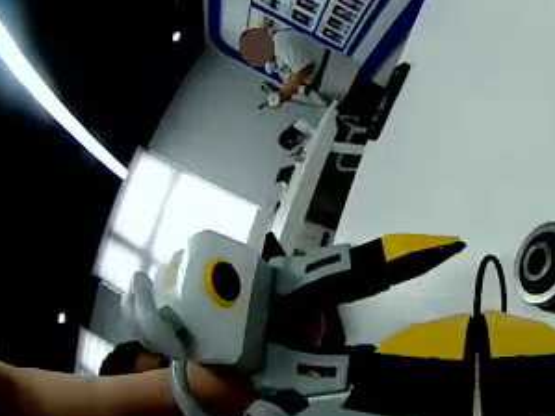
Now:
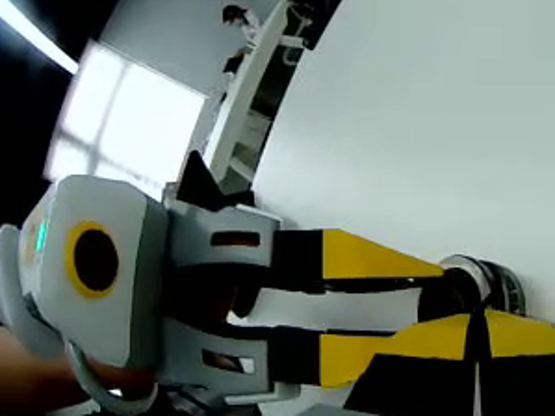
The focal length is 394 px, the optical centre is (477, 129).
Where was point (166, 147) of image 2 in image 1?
hidden
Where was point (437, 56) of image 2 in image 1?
[499, 113]
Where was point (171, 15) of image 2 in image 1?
[218, 127]
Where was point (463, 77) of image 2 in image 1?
[524, 121]
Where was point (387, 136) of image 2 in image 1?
[464, 183]
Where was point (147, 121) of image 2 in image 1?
[200, 229]
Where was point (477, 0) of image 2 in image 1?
[526, 64]
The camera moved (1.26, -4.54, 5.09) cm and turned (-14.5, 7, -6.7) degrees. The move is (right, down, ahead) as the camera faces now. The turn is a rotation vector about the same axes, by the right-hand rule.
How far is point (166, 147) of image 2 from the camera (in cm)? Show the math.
In image 1: hidden, so can't triangulate
Estimated depth ≈ 310.2 cm
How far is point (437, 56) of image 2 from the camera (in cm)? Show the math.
In image 1: (499, 113)
Lens distortion: small
Without the rotation = (499, 113) rotated by (14.5, -7, 6.7) degrees = (458, 10)
Disparity in y = 10 - 56 = -46 px
Pixels from centre = 10 - 129 = -119 px
Depth = (focal length * move down - pixels from centre * move ahead) / disparity = (394 * (-4.54) - (-119) * 5.09) / (-46) = (-1788.76 - (-605.71)) / (-46) = -1183.05 / (-46) = 25.7 cm
